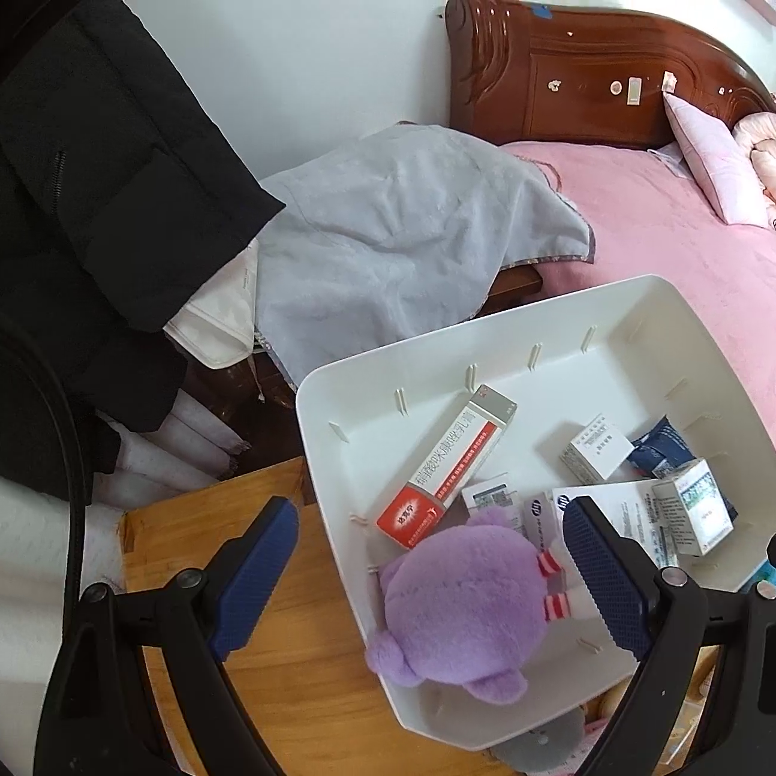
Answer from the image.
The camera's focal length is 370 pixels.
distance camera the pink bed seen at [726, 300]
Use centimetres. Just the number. 48.1
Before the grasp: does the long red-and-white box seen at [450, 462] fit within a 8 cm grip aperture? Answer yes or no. yes
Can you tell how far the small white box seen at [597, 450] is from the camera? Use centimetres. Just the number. 24.3
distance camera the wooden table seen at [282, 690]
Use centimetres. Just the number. 20.8
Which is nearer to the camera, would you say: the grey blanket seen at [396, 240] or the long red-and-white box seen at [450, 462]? long red-and-white box
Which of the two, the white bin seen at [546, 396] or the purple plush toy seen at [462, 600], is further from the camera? white bin
